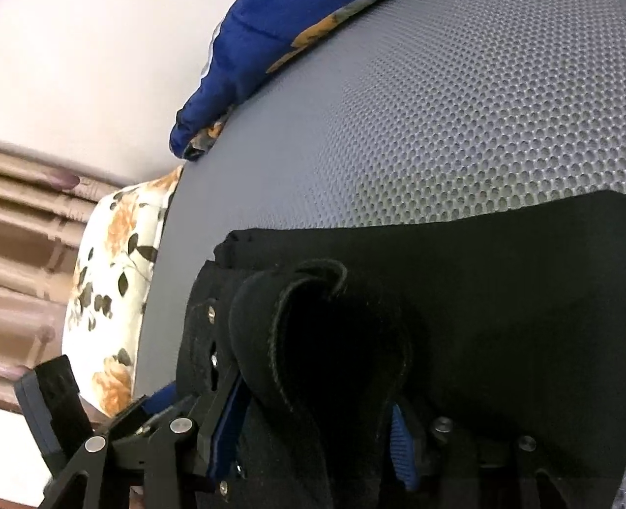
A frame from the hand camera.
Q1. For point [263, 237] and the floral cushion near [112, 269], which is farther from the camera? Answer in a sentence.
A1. Comparing point [263, 237] with the floral cushion near [112, 269], the object at greater depth is the floral cushion near [112, 269].

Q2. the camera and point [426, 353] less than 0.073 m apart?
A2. No.

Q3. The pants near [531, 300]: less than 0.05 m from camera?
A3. No.

